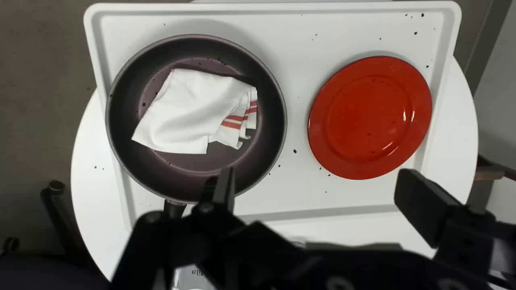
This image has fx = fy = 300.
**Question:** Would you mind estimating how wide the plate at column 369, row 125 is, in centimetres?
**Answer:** roughly 25.9 cm

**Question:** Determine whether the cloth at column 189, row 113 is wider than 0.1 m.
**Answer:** yep

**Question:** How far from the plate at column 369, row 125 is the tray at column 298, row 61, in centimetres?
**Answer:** 20.1 cm

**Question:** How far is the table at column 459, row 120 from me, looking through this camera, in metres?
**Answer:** About 0.634 m.

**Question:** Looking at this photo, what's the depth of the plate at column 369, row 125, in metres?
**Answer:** Estimated at 0.612 m.

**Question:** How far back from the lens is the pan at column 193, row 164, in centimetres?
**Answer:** About 59.5 cm from the camera.

